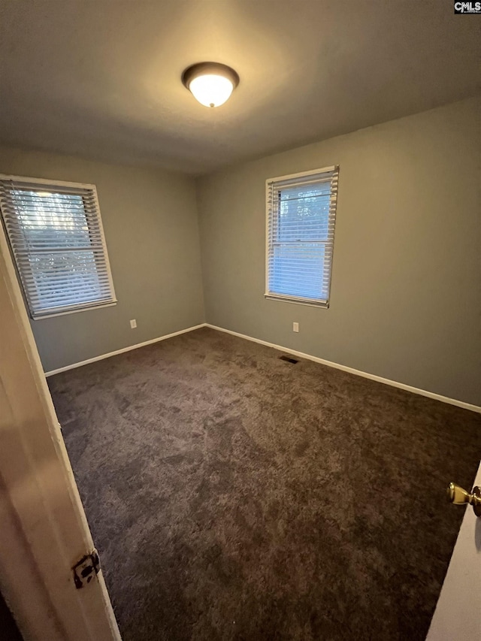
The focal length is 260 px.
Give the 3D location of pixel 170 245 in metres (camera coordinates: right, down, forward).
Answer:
(-1.02, -1.10, 3.73)

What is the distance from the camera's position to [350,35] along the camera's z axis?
1.22 meters

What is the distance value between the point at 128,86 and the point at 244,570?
2.68 metres

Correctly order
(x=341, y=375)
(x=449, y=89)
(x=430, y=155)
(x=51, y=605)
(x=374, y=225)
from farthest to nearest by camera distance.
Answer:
(x=341, y=375) → (x=374, y=225) → (x=430, y=155) → (x=449, y=89) → (x=51, y=605)

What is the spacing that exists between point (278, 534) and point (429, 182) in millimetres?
2631

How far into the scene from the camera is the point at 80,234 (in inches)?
116

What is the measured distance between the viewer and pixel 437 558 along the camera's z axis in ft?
3.88

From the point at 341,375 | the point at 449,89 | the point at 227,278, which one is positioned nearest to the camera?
the point at 449,89

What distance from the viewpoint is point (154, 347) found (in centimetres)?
365

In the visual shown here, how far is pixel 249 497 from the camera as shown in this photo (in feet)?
4.88

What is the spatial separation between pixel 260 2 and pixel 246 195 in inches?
87.0

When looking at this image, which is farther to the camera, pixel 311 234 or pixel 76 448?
pixel 311 234

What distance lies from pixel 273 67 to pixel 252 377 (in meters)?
2.43

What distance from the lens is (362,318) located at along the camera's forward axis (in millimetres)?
2611

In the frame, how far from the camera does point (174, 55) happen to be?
1333 millimetres

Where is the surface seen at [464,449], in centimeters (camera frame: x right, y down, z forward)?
(155, 89, 177)

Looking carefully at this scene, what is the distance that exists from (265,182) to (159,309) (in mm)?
2251

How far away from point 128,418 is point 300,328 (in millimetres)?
2092

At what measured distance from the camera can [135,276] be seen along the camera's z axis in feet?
11.4

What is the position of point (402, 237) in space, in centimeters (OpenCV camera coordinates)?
(140, -71, 221)

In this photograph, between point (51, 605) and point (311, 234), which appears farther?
point (311, 234)

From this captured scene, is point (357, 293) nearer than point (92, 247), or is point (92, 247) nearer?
point (357, 293)

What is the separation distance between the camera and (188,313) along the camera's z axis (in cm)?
420
